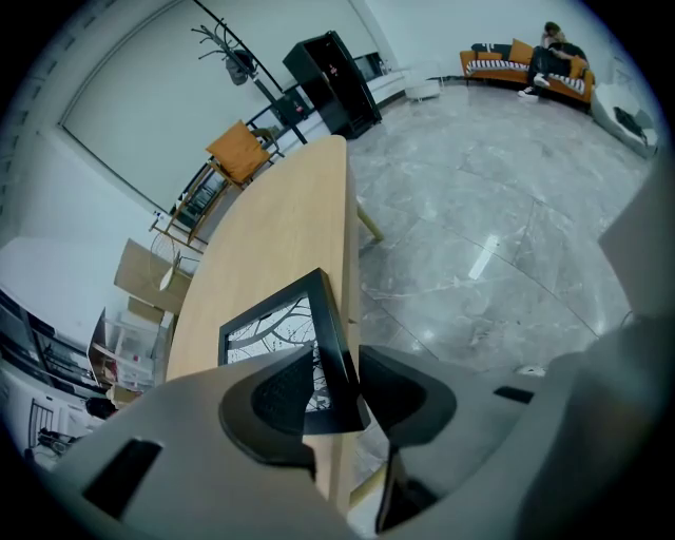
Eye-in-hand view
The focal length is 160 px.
the surface at (386, 227) distance from viewpoint = 28.2 inches.
depth reading for the surface at (327, 146) = 10.3 inches.
less depth (the surface at (396, 325) vs the surface at (226, 234)) = The surface at (226, 234).
